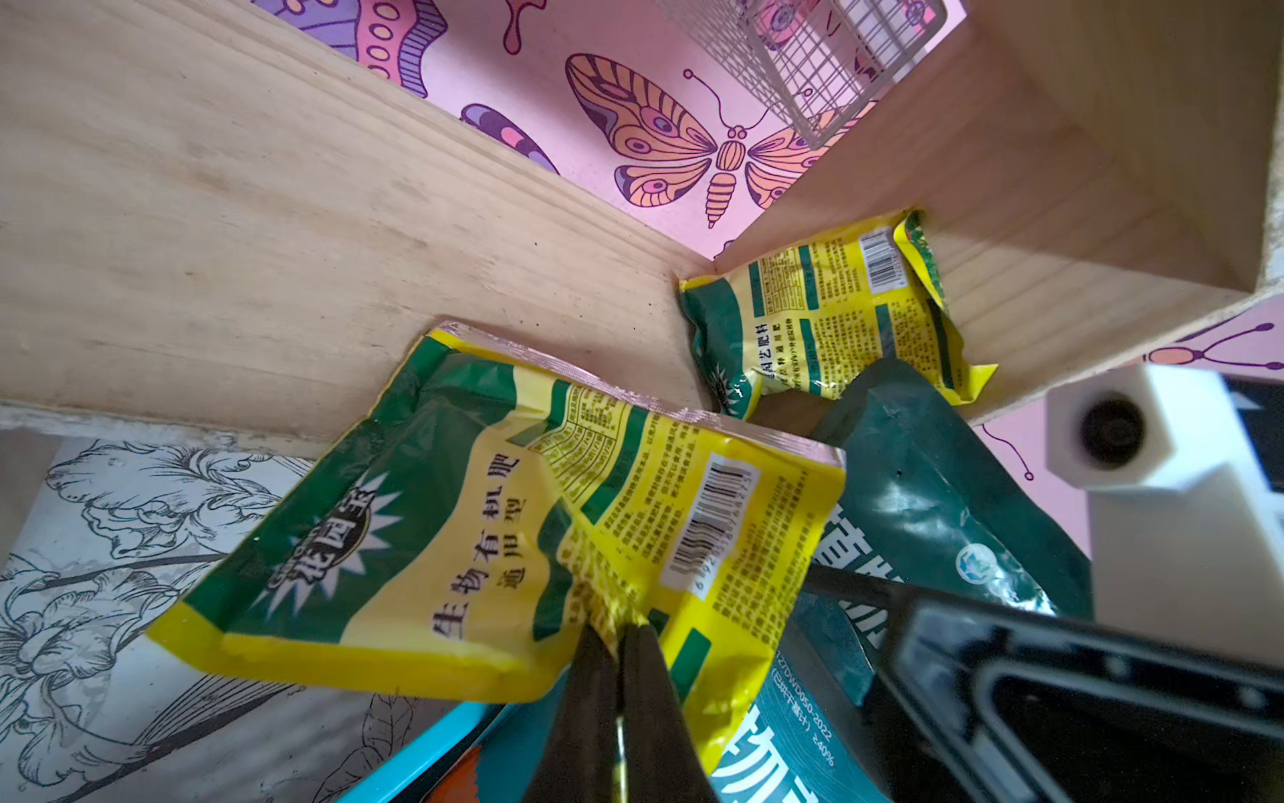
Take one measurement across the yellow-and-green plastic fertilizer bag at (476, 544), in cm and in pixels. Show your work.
Real size ≈ 12.1 cm
Endpoints: (297, 485), (776, 644)
Size in pixels = √((776 − 297)² + (644 − 485)²) = 505 px
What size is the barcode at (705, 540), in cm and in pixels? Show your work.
Real size ≈ 3.5 cm
Endpoints: (685, 591), (739, 461)
Size in pixels = √((739 − 685)² + (591 − 461)²) = 141 px
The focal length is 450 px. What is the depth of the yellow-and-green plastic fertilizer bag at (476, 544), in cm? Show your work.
Depth = focal length × real size / size in pixels = 450 × 12.1 / 505 = 10.8 cm
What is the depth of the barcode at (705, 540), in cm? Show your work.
Depth = focal length × real size / size in pixels = 450 × 3.5 / 141 = 11.2 cm
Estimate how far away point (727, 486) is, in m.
0.121
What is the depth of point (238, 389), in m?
0.128
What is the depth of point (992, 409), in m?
0.220
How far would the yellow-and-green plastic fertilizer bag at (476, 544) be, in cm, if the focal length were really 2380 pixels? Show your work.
Depth = focal length × real size / size in pixels = 2380 × 12.1 / 505 = 57.0 cm
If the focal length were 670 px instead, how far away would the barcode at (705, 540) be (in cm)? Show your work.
Depth = focal length × real size / size in pixels = 670 × 3.5 / 141 = 16.6 cm
